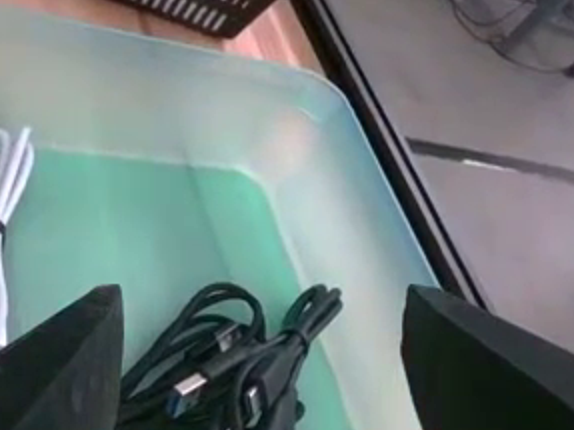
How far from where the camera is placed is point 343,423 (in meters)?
0.29

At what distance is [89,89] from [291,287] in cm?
13.2

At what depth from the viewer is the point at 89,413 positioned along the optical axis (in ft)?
0.27

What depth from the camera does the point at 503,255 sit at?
213.0 cm

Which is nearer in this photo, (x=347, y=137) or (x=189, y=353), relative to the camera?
(x=189, y=353)

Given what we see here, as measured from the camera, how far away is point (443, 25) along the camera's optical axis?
299.3cm

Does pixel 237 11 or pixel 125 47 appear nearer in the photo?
pixel 125 47

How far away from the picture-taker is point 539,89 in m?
3.07

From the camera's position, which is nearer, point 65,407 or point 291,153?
point 65,407

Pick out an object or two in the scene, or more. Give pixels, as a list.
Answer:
- black coiled cable [239, 373]

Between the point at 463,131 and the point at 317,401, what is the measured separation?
2.33 meters

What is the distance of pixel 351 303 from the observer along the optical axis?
1.017 feet

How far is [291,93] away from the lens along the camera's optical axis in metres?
0.32

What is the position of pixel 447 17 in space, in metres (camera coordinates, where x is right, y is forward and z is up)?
(0.716, 3.052, 0.898)

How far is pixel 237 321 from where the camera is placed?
259mm

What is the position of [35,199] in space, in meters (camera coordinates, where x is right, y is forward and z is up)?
(-0.108, 0.269, 0.007)

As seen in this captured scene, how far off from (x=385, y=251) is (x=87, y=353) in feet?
0.73

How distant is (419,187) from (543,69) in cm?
313.0
